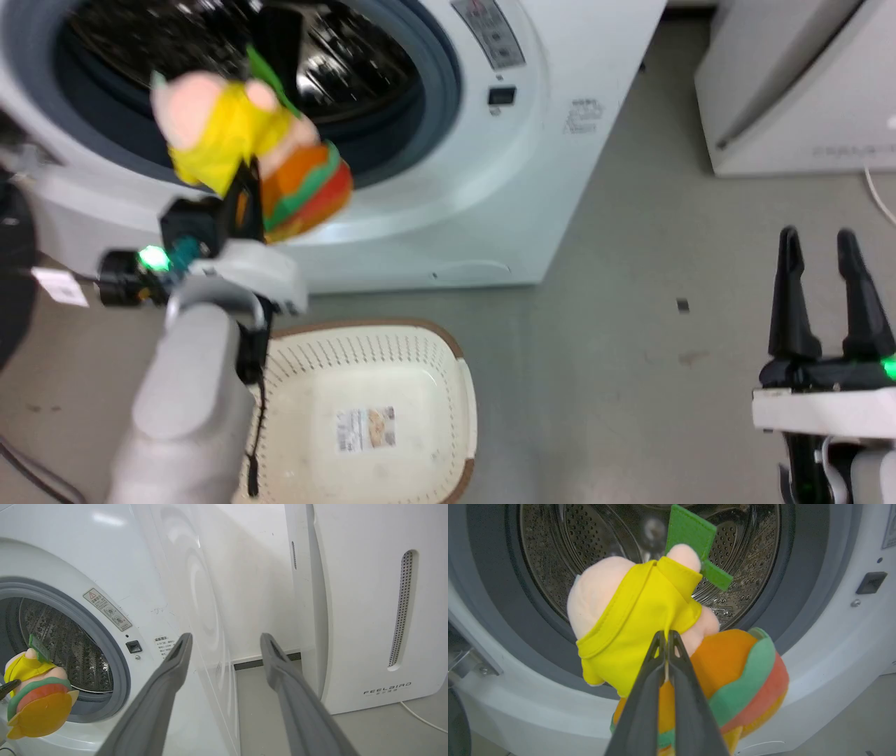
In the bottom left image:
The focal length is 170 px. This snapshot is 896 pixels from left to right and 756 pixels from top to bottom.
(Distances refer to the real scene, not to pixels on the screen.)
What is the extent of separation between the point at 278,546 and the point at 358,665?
0.504 metres

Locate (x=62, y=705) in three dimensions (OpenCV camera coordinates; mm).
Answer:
(-288, 139, 296)

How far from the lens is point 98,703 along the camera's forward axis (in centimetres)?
43.3

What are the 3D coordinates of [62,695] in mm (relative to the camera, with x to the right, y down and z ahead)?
(-288, 121, 297)

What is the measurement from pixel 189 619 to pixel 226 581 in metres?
0.465

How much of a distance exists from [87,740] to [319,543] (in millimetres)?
737

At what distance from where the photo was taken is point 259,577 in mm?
731

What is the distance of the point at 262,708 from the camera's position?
26.71 inches

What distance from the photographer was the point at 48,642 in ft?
1.866

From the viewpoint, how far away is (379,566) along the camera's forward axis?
0.356 meters

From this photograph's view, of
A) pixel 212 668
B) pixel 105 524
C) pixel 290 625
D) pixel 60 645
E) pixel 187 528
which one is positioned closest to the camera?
pixel 105 524

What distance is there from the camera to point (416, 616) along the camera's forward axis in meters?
0.396

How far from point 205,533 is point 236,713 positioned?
0.699 metres

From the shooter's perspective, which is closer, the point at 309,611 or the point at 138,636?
the point at 138,636

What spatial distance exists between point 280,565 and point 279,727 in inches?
24.43

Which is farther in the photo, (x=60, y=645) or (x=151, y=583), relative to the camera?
(x=60, y=645)

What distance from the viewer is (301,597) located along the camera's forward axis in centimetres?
52.9

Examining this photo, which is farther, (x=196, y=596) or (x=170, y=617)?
(x=196, y=596)

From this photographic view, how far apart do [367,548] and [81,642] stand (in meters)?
0.949

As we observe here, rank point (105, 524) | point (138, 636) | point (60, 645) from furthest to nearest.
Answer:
point (60, 645) → point (138, 636) → point (105, 524)

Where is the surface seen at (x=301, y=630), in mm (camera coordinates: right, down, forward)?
(278, 7, 614)

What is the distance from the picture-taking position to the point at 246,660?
896mm

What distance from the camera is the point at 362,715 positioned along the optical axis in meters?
0.557
